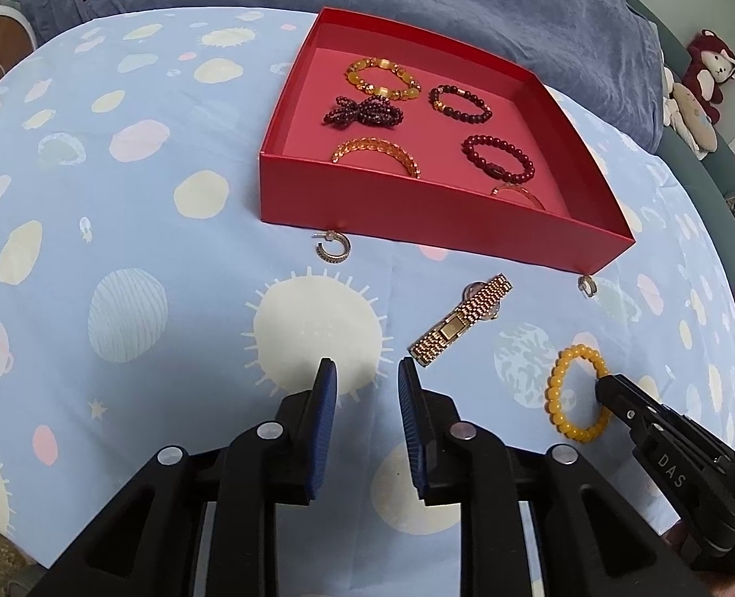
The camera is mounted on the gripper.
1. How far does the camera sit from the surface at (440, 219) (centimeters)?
16.8 centimeters
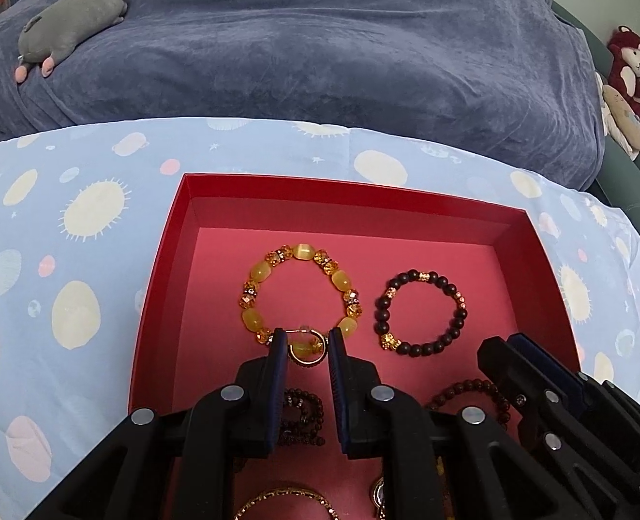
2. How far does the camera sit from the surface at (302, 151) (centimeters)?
25.2 centimeters
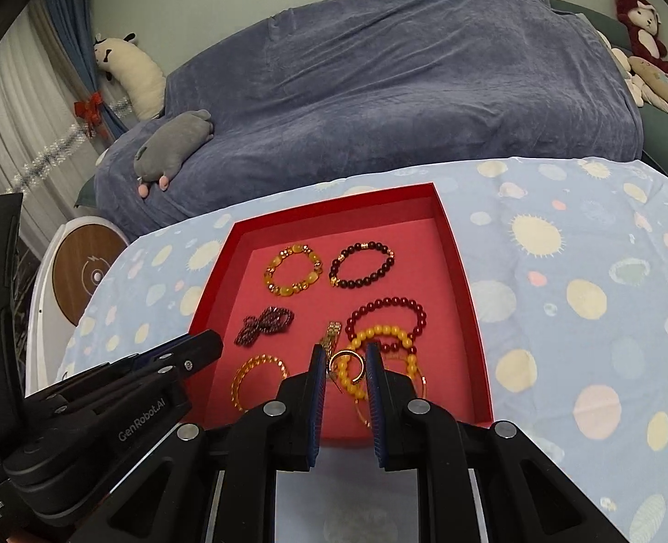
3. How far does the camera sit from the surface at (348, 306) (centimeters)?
26.7 centimeters
